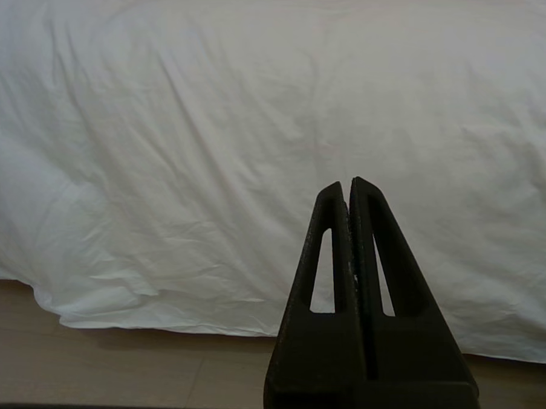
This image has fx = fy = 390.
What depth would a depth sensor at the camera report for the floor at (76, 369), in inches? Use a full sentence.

The z-distance from the camera to the floor at (76, 369) is 31.4 inches.

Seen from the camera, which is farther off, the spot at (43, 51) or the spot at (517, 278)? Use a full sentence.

Comparing the spot at (43, 51) with the spot at (517, 278), the object at greater depth is the spot at (43, 51).

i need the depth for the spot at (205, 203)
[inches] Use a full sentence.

The distance from the camera to the spot at (205, 203) is 20.2 inches.

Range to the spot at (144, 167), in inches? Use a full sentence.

The estimated depth of the spot at (144, 167) from the camera is 20.5 inches.

